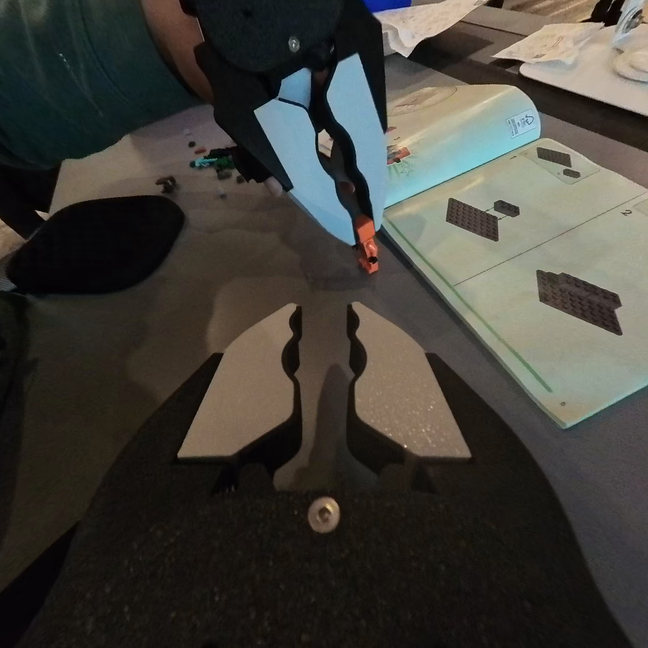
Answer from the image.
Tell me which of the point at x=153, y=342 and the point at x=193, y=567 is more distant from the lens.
The point at x=153, y=342
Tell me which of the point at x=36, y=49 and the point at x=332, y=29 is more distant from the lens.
The point at x=36, y=49
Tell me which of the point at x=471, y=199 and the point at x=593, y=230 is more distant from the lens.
The point at x=471, y=199
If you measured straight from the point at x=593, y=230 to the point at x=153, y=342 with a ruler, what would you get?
337 mm
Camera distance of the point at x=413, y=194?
244 mm
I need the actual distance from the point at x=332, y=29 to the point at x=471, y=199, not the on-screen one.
156 mm
